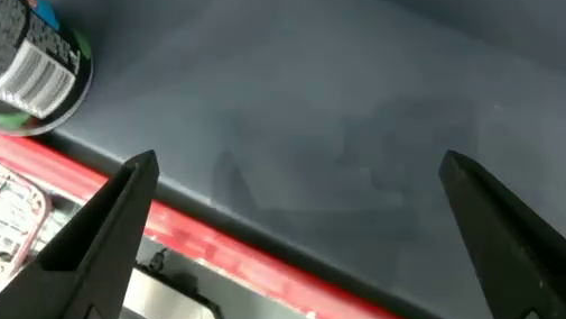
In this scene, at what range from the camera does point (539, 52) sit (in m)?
0.197

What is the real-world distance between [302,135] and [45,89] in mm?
118

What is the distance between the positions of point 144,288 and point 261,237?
80.8 cm

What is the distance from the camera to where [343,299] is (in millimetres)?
164

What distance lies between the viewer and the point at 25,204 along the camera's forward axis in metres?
1.087

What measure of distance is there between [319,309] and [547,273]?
106 millimetres

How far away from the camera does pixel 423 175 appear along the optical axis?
180mm

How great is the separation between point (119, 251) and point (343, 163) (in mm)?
116

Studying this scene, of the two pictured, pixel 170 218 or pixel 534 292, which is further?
pixel 170 218

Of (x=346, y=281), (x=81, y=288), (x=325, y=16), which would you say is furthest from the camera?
(x=325, y=16)

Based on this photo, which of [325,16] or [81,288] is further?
[325,16]

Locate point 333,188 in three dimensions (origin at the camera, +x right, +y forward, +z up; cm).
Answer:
(2.4, 17.8, -1.4)

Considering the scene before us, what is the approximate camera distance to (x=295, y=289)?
16.6 centimetres

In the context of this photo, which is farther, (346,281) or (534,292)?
(346,281)

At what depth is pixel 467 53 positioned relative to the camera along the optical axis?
0.644 ft

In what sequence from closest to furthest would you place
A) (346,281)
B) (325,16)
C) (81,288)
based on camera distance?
(81,288) < (346,281) < (325,16)

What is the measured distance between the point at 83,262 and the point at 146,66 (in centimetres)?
13.8

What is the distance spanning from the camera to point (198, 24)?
0.199 m

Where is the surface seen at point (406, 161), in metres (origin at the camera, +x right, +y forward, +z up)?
(0.060, 0.182, -0.001)

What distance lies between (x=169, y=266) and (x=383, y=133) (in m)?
0.983

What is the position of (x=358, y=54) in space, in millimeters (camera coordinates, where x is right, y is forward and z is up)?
(39, 195, 54)

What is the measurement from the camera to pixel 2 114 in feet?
0.506

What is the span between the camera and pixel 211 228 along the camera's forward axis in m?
0.171
